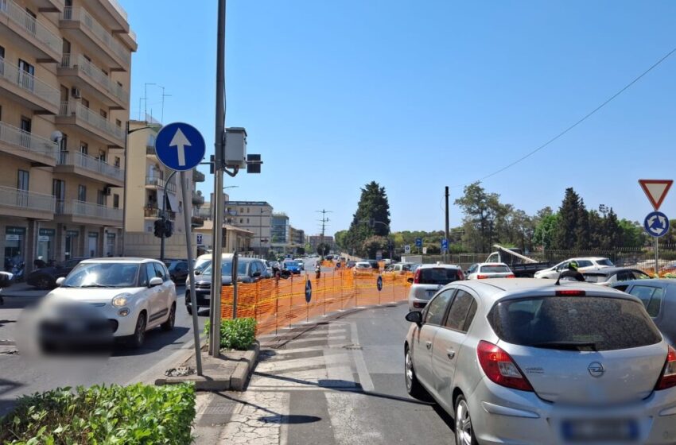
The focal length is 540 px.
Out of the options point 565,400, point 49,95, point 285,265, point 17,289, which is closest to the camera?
point 565,400

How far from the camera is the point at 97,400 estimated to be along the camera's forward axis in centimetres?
382

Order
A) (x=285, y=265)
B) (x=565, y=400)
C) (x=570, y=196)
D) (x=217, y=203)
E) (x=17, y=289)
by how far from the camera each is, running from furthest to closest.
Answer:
(x=570, y=196) > (x=285, y=265) > (x=17, y=289) > (x=217, y=203) > (x=565, y=400)

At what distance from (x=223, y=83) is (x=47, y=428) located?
586 cm

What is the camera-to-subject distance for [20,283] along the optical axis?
28.1 metres

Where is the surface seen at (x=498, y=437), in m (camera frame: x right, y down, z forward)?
(1.15, 1.54, 3.85)

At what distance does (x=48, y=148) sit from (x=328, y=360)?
92.6 feet

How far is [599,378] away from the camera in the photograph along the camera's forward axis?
12.4 ft

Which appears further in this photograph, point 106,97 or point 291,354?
point 106,97

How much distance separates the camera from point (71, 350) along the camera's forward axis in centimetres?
530

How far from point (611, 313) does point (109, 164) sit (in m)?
41.1

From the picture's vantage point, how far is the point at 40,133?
32156mm

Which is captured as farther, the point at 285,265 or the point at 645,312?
the point at 285,265

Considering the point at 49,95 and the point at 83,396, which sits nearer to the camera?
the point at 83,396

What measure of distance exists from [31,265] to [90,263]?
23458 millimetres

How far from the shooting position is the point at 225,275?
1603cm

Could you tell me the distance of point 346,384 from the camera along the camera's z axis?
7305 mm

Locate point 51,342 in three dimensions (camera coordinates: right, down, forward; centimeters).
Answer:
(-279, 117, 522)

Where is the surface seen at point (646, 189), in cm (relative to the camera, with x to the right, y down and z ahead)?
(648, -69, 1126)

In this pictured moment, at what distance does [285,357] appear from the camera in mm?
9180

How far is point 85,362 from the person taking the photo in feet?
17.6

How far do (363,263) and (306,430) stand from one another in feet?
153

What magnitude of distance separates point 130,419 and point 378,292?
67.0 feet
